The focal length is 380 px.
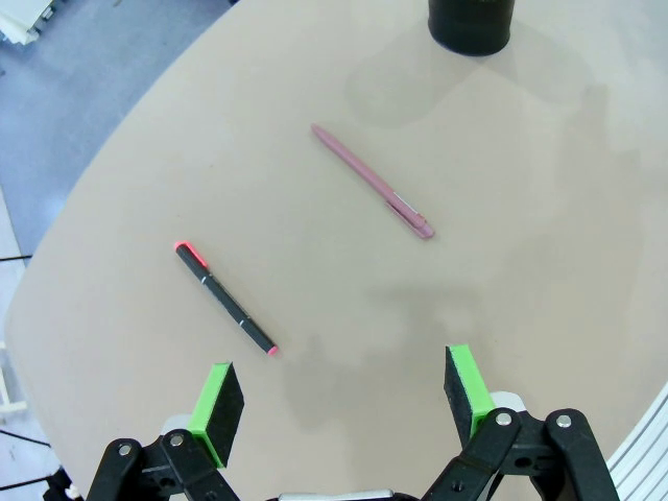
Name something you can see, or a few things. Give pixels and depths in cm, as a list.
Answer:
- reddish-brown pen (367, 176): 30.3 cm

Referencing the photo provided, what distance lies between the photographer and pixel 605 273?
9.82 inches

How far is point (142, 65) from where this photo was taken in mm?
1702

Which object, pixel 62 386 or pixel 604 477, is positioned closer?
pixel 604 477

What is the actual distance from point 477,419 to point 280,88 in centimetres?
33.7

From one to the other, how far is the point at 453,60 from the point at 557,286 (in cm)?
22.0

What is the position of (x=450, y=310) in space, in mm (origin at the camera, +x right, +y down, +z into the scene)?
(86, 39, 275)

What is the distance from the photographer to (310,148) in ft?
1.060

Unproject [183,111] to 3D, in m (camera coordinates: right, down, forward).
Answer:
(-0.166, -0.160, 0.367)

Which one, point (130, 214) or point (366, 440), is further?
point (130, 214)

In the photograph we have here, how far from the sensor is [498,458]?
0.077m

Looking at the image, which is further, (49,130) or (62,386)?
(49,130)

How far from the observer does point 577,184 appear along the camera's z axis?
0.870 feet

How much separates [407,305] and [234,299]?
5.72 inches

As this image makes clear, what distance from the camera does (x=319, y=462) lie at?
0.277 m

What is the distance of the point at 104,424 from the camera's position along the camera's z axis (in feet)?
1.085

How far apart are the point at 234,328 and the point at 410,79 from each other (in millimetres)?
270

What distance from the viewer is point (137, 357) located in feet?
1.088
